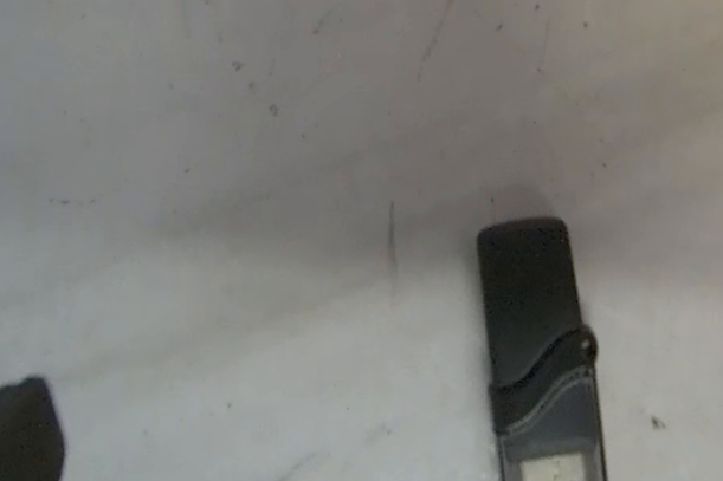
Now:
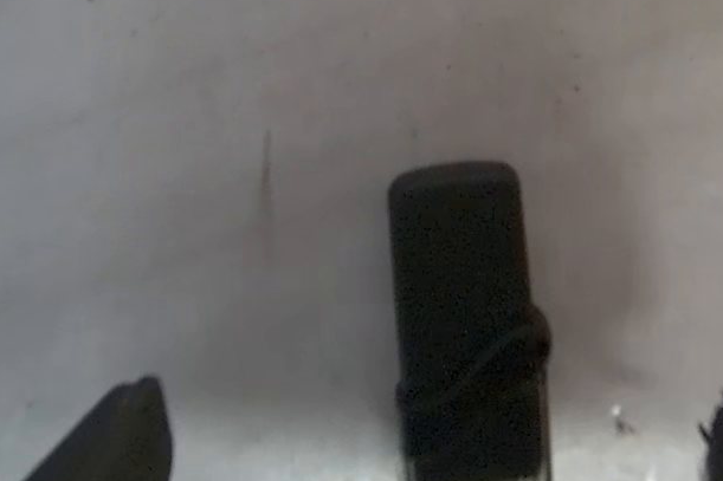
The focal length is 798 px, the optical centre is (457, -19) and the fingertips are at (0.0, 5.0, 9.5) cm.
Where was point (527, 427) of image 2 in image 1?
[580, 413]
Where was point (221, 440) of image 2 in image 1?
[363, 432]
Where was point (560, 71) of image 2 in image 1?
[592, 153]
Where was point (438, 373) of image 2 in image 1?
[512, 371]
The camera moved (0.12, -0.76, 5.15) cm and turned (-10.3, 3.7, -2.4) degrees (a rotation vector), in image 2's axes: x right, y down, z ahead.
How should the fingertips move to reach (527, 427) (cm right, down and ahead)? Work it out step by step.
Same point in image 1: (580, 413)
Lens distortion: small
Without the rotation = (580, 413) rotated by (10.3, -3.7, 2.4) degrees = (507, 243)
Disparity in y = 243 - 427 = -184 px
Pixels from centre = 243 - (-19) = 262 px
Depth = (focal length * move down - pixels from centre * move ahead) / disparity = (798 * (-0.76) - 262 * 5.15) / (-184) = (-606.48 - 1349.3) / (-184) = -1955.78 / (-184) = 10.6 cm
Right of the camera ≈ 0.9 cm
Down from the camera ≈ 5.5 cm
From the fingertips = (right, down, depth) - fingertips = (0.9, 5.5, 10.6) - (0.0, 5.0, 9.5) = (0.9, 0.5, 1.1) cm
If I closed now, would that point be between the fingertips? maybe
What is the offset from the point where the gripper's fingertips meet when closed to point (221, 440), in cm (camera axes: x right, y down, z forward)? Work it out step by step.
Same point in image 1: (363, 432)
Lens distortion: small
Without the rotation = (363, 432) rotated by (10.3, -3.7, 2.4) degrees = (305, 257)
Disparity in y = 257 - 440 = -183 px
Pixels from centre = 257 - (-19) = 276 px
Depth = (focal length * move down - pixels from centre * move ahead) / disparity = (798 * (-0.76) - 276 * 5.15) / (-183) = (-606.48 - 1421.4) / (-183) = -2027.88 / (-183) = 11.1 cm
Right of the camera ≈ -3.3 cm
Down from the camera ≈ 6.0 cm
From the fingertips = (right, down, depth) - fingertips = (-3.3, 6.0, 11.1) - (0.0, 5.0, 9.5) = (-3.3, 1.0, 1.6) cm
If I closed now, would that point be between the fingertips? maybe
